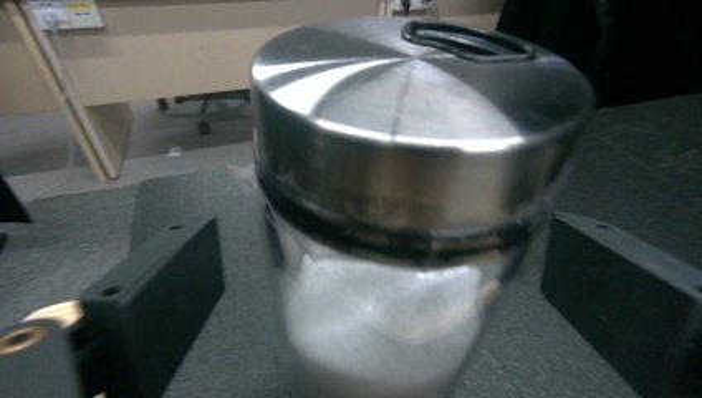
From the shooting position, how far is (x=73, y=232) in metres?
1.246

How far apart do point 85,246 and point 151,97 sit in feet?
1.913

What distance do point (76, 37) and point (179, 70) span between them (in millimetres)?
308

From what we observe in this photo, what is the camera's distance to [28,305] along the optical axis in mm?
1030

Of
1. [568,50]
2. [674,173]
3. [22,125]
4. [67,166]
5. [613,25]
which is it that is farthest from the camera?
[22,125]

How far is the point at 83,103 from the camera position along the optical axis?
1.288m

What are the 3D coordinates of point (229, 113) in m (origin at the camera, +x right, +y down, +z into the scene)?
(-0.653, -0.461, 1.933)

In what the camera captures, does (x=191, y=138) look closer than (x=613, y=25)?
No

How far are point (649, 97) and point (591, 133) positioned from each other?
1.291 meters

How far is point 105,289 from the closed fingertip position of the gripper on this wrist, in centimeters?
7.4

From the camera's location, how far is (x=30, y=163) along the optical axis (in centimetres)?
154.6

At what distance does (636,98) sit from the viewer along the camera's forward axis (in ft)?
4.073

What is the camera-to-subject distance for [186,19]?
1224 mm

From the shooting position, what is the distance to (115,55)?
4.015ft

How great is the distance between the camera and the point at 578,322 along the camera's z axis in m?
0.085

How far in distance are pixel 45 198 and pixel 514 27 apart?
1.860 meters

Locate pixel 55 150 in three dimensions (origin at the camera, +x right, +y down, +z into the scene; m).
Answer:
(-1.343, -0.224, 1.622)

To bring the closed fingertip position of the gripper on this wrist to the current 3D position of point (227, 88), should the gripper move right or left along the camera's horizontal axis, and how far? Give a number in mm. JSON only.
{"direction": "left", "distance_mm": 500}

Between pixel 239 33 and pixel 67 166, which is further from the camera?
pixel 67 166

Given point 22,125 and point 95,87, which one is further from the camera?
point 22,125

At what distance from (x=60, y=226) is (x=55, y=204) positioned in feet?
0.448

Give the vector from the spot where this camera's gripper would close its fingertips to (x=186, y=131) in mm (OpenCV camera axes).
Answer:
(-824, -342, 1662)

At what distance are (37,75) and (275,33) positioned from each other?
2.616ft

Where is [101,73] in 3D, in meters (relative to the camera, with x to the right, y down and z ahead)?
(-0.869, -0.438, 1.245)

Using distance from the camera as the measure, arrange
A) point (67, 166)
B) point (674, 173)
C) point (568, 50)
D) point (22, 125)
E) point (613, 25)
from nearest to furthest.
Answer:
point (674, 173) → point (613, 25) → point (568, 50) → point (67, 166) → point (22, 125)

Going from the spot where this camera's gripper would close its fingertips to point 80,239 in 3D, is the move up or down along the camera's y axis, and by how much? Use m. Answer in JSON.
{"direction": "down", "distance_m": 0.130}

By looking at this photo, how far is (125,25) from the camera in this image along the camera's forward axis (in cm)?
117.7
